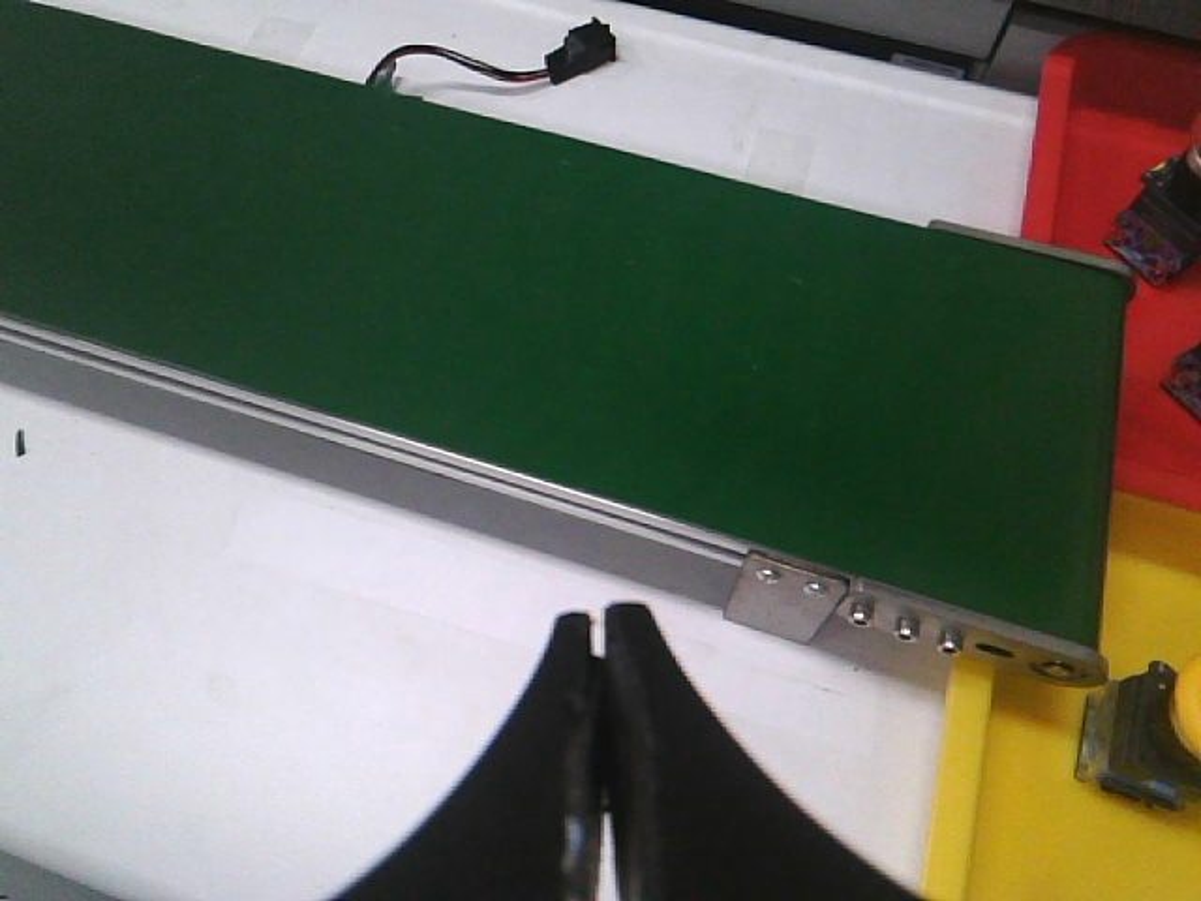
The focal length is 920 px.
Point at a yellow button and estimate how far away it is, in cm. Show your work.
Position in the image: (1186, 699)
Edge pixels: (1185, 665), (1185, 746)
Span in pixels = 746 - 665 = 81 px
Physical span ≈ 2.3 cm
Distance = focal length * physical span / span in pixels = 920 * 2.3 / 81 = 26.1 cm
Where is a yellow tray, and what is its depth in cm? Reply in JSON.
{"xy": [1019, 830], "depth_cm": 32.2}
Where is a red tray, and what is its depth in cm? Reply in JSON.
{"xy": [1119, 102], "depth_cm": 47.5}
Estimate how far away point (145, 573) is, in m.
0.365
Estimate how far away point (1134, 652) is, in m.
0.352
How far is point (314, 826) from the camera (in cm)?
32.2
